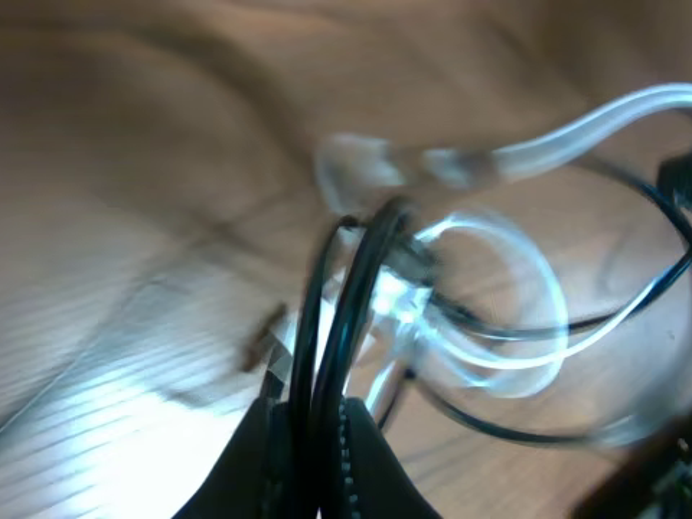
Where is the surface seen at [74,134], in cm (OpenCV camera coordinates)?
(-10.9, -5.0, 17.9)

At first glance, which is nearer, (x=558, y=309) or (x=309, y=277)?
(x=309, y=277)

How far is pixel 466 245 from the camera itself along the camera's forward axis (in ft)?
0.97

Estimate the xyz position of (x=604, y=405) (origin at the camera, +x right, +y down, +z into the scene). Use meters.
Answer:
(0.206, 0.117, 0.389)

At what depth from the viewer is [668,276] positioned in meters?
0.42

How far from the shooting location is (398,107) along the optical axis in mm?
260

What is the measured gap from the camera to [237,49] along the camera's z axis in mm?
210

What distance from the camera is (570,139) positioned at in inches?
13.35

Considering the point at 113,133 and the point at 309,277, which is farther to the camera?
the point at 309,277

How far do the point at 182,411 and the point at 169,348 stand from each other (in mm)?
31

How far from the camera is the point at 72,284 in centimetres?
18.2

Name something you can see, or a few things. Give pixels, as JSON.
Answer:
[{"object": "black cable", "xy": [343, 329]}]

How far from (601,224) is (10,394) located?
0.39 m

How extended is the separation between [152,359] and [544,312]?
10.36 inches

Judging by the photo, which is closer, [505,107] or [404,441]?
[404,441]

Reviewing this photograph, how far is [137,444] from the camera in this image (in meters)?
0.20

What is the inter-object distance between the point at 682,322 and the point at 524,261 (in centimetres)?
22.4

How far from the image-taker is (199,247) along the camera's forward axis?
0.21m
